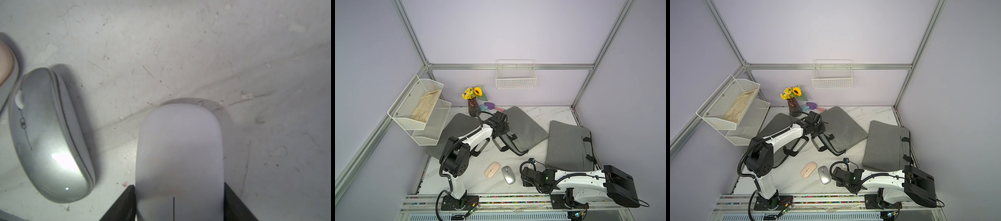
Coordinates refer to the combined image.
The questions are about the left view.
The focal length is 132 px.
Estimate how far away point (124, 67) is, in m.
0.11
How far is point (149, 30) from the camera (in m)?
0.10
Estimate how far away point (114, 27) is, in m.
0.10
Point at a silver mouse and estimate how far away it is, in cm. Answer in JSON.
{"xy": [48, 135], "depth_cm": 9.9}
